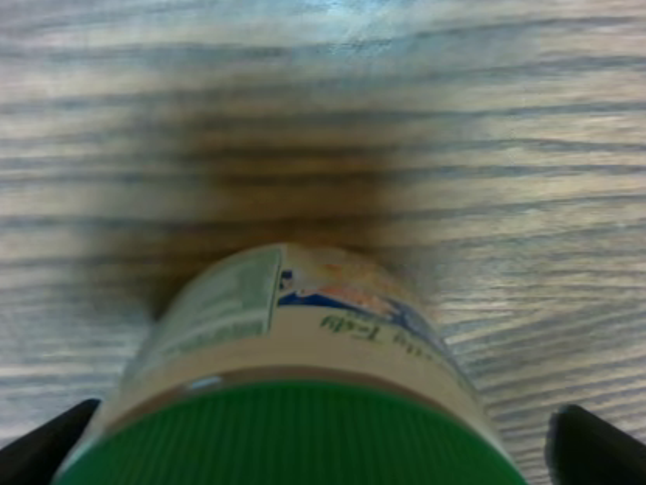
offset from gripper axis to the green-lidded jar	left by 5 mm, up by 29 mm
